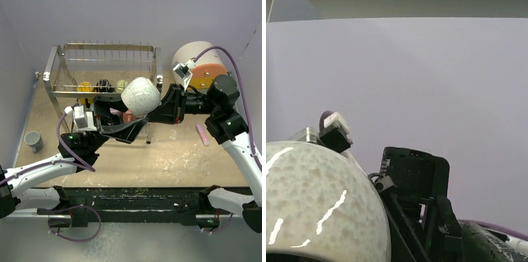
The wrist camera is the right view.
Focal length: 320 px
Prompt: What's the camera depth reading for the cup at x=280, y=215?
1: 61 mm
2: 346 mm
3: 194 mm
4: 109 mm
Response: 4

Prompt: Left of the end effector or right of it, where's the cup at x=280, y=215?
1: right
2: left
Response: 2

